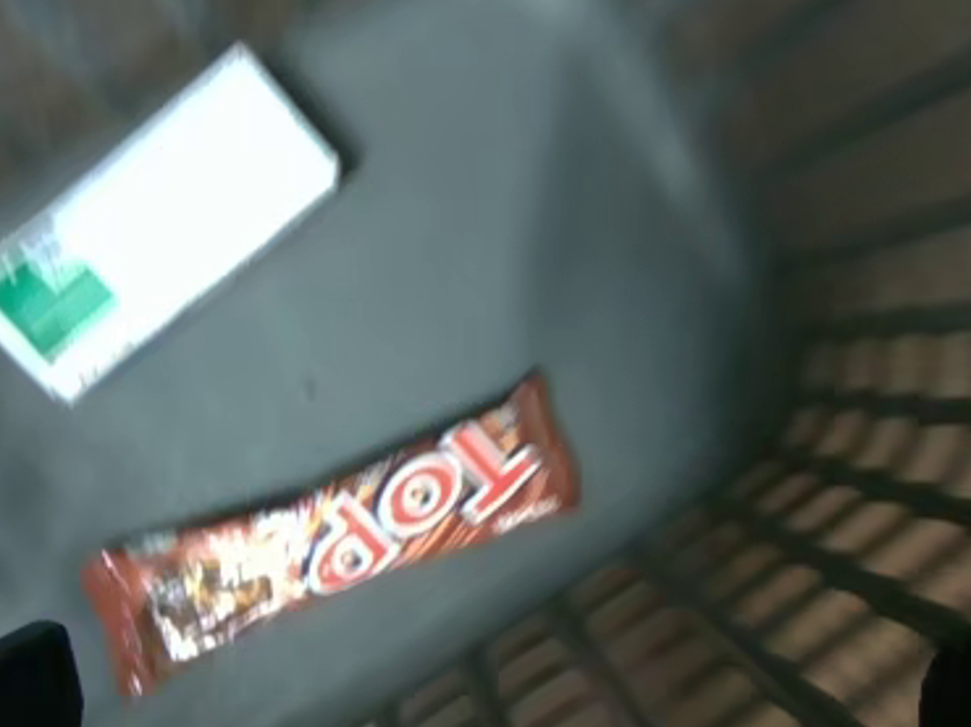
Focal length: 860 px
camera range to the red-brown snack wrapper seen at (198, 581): 31 cm
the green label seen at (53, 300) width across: 3 cm
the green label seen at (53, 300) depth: 28 cm
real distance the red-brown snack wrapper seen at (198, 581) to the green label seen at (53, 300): 11 cm
